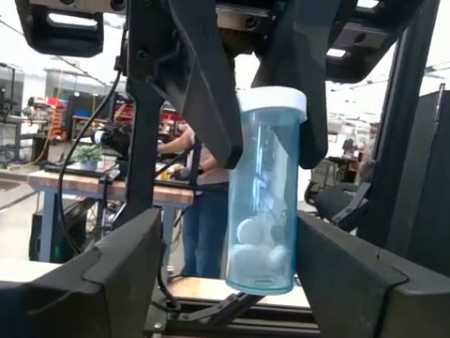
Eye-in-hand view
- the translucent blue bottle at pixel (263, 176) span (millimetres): 69
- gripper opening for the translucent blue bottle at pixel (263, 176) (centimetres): 2.3
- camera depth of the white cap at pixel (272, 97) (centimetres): 10.1
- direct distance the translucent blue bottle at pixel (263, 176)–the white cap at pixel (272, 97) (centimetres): 2.7
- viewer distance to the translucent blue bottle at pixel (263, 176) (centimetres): 10.2
